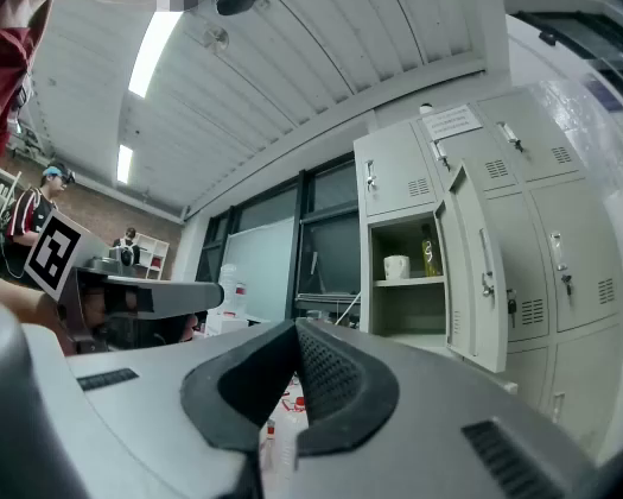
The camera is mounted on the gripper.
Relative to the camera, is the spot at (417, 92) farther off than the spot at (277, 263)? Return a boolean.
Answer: false
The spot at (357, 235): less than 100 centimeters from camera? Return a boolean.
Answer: false
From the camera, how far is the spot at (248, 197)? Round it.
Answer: 285 centimeters
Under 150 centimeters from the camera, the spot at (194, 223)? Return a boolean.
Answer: false
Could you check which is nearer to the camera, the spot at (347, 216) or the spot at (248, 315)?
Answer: the spot at (347, 216)
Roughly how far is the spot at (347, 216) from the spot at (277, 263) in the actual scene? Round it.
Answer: 95 centimeters
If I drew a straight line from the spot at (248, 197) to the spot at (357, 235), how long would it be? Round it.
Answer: 209 centimeters
